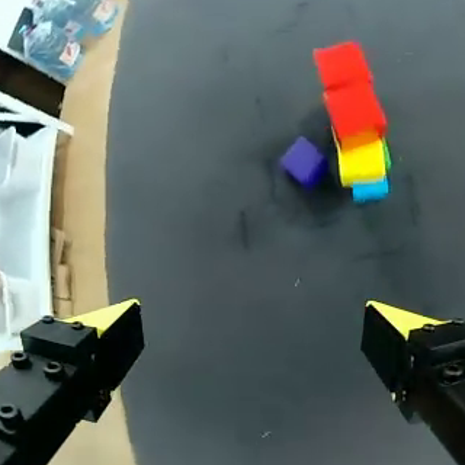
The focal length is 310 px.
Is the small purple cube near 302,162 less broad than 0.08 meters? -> Yes.
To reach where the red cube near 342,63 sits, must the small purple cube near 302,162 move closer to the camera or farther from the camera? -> Closer.
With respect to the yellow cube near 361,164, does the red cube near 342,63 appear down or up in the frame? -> Up.
